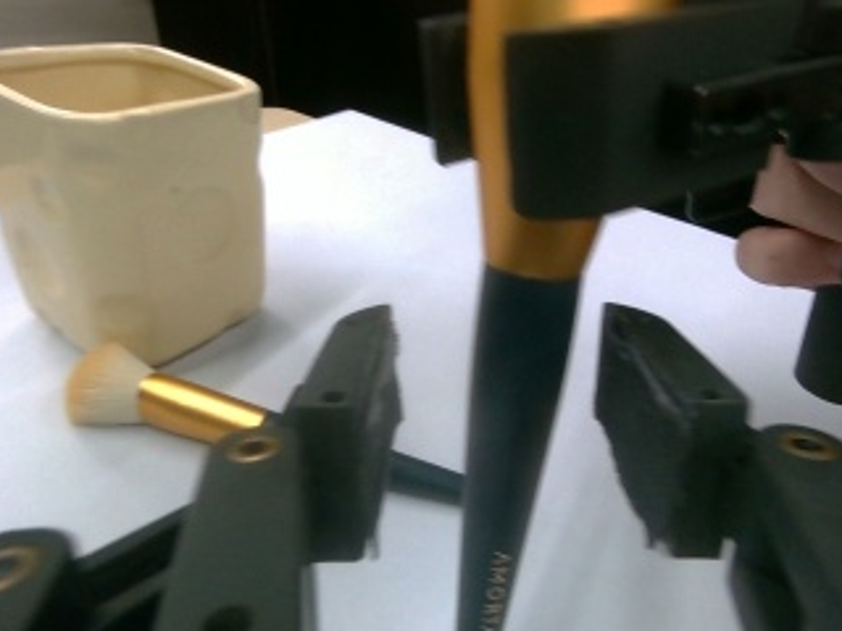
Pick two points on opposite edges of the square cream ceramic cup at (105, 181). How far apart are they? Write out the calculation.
Physical size ≈ 12.5 cm
Endpoints: (101, 44), (110, 341)
Size in the image = √((110 − 101)² + (341 − 44)²) = 297 px
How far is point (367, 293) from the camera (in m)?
0.314
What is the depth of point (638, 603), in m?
0.190
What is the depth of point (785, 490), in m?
0.062
